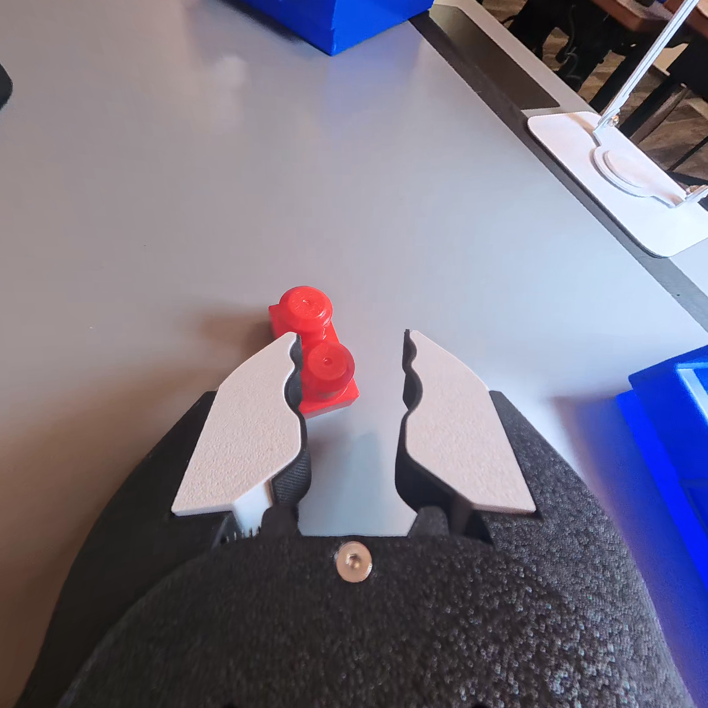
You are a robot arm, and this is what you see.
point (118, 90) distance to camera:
23 centimetres
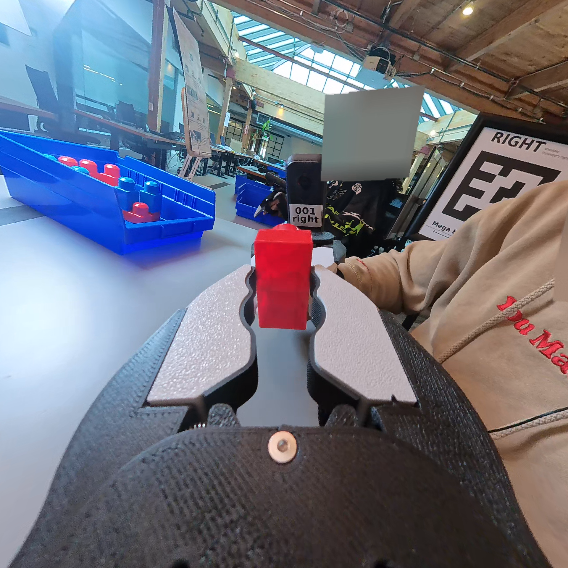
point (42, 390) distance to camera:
17 centimetres
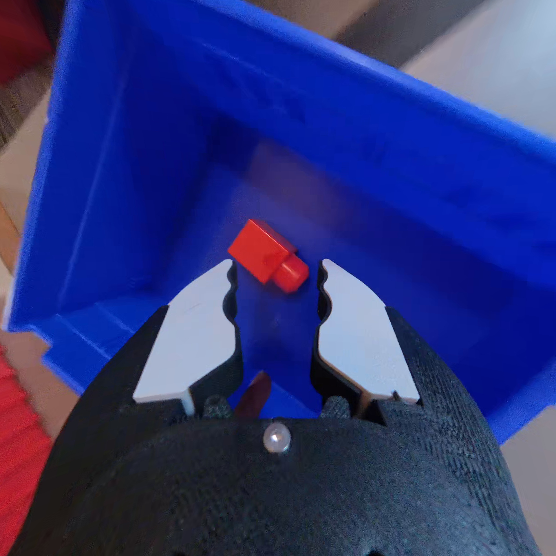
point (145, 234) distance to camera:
20 centimetres
